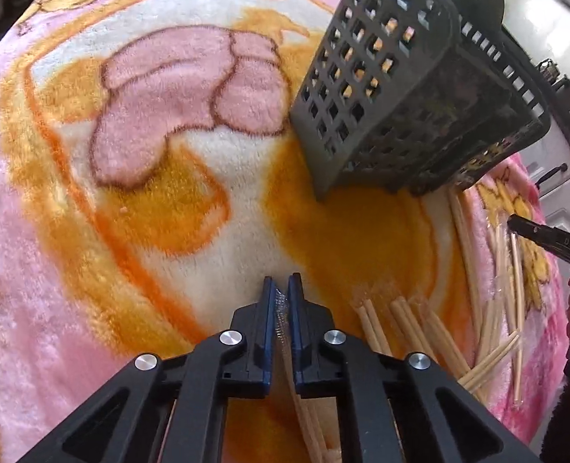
Guess how far the loose chopsticks near (494, 294) is from the lens. Round it. -> around 0.18 m
How far from the camera would you say the grey slotted basket near (406, 87) is? Round it. -> around 0.08 m
Checking: how far is the spot at (432, 381) from my camera right now? Round it. -> around 0.06 m
For this image, determine the depth of the pink fleece blanket near (58, 294). Round it. -> around 0.09 m
Looking at this photo, what's the depth of the spot at (156, 201)? Round it. -> around 0.12 m
Camera distance of the spot at (318, 279)? Round it. -> around 0.13 m
How far is the pink fleece blanket near (58, 294) from the loose chopsticks near (494, 294)? Round it. -> around 0.30 m
distance camera the spot at (465, 121)
Round it. -> around 0.11 m
